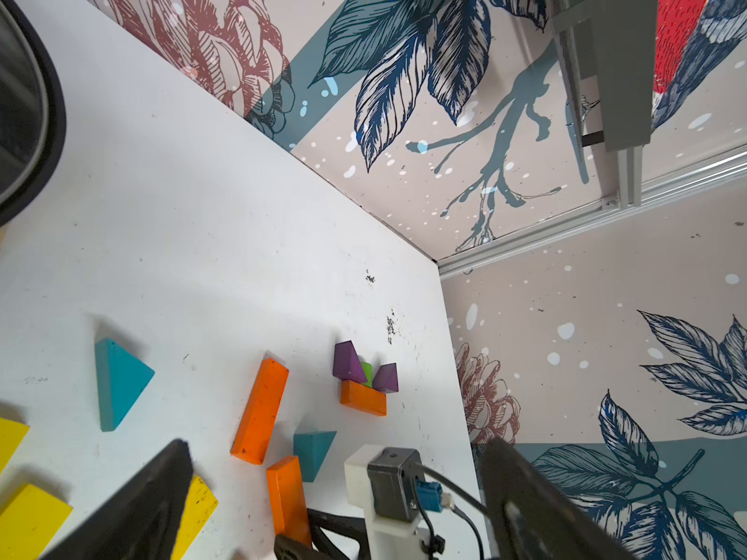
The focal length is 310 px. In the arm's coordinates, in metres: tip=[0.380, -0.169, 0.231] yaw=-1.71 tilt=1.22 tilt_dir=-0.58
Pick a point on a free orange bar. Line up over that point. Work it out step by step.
Free orange bar: pixel (257, 423)
Going straight down, the gripper lands at: (94, 466)
Offset right in the picture ≈ 0.119 m
Offset up in the picture ≈ 0.036 m
Picture right, in the arm's axes = (cos(yaw), sin(yaw)) = (cos(-1.71), sin(-1.71)) = (-0.139, -0.990)
Picture up, in the arm's axes = (-sin(yaw), cos(yaw)) = (0.990, -0.139)
Move = offset right · picture right + offset up · picture up = 0.119 · (-0.139, -0.990) + 0.036 · (0.990, -0.139) = (0.019, -0.123) m
Goal = tip + move = (0.380, -0.169) + (0.019, -0.123) = (0.399, -0.292) m
Length of the move = √(0.019² + (-0.123)²) = 0.124 m
Lined up before the move (within 0.02 m)? 0.124 ≥ 0.02, so no
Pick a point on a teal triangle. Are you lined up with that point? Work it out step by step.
Teal triangle: pixel (310, 444)
Going straight down, the gripper lands at: (94, 466)
Offset right in the picture ≈ 0.180 m
Offset up in the picture ≈ 0.021 m
Picture right, in the arm's axes = (cos(yaw), sin(yaw)) = (cos(-1.71), sin(-1.71)) = (-0.139, -0.990)
Picture up, in the arm's axes = (-sin(yaw), cos(yaw)) = (0.990, -0.139)
Move = offset right · picture right + offset up · picture up = 0.180 · (-0.139, -0.990) + 0.021 · (0.990, -0.139) = (-0.004, -0.181) m
Goal = tip + move = (0.380, -0.169) + (-0.004, -0.181) = (0.376, -0.350) m
Length of the move = √((-0.004)² + (-0.181)²) = 0.181 m
Lined up (within 0.02 m)? 0.181 ≥ 0.02, so no
